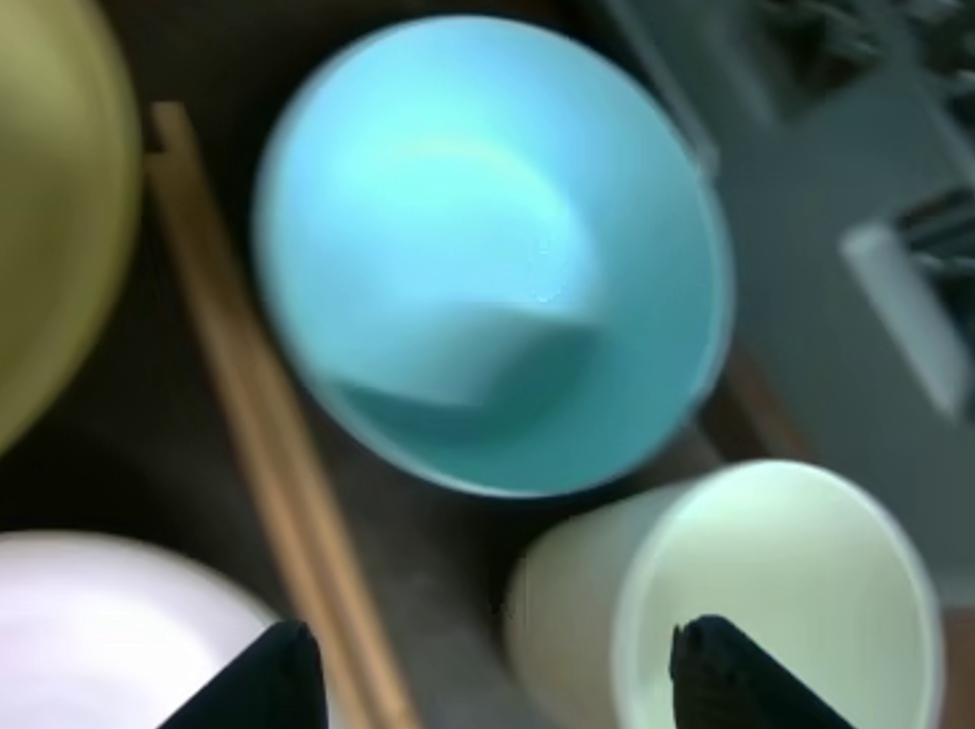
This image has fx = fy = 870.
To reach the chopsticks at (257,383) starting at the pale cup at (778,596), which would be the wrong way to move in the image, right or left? right
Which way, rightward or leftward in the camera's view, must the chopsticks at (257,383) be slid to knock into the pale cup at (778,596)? rightward
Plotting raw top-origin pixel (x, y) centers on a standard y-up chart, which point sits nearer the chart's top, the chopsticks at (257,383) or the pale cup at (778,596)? the pale cup
